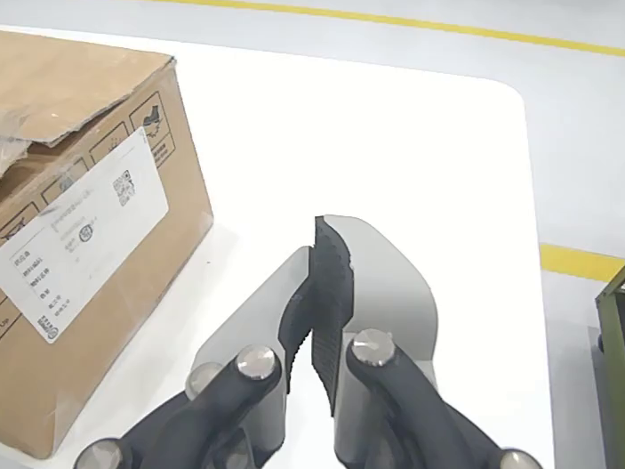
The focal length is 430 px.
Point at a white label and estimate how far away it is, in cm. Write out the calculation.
Location: (76, 241)
Edge pixels: (15, 304), (159, 176)
Size in the image = √((159 − 15)² + (304 − 176)²) = 193 px
Actual size ≈ 12.8 cm
Depth = focal length × actual size ÷ size in the image = 430 × 12.8 ÷ 193 = 28.5 cm
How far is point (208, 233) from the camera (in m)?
0.409
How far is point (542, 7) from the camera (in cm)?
243.9
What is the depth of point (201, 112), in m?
0.538
